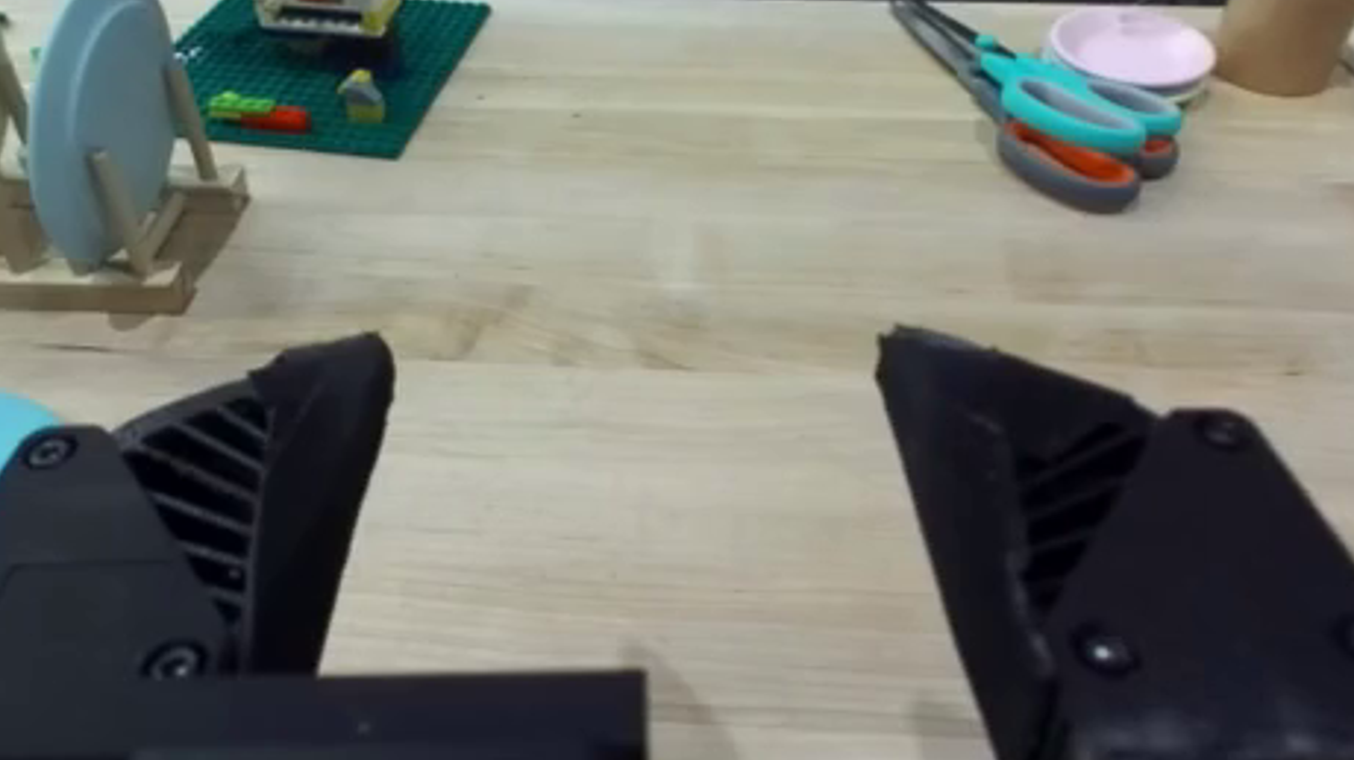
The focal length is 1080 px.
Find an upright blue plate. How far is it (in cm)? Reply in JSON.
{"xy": [104, 115], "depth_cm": 39.0}
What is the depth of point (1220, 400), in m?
0.385
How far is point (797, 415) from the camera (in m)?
0.381
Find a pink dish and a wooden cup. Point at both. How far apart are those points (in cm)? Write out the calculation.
Pink dish: pixel (1132, 48), depth ≈ 53.9 cm
Wooden cup: pixel (1290, 13), depth ≈ 51.9 cm
Offset across the image ≈ 6.9 cm
Depth offset = 53.9 − 51.9 = 2.0 cm
Total distance = √(offset across the image² + depth offset²) = √(6.9² + 2.0²) = 7.2 cm
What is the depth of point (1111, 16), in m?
0.556
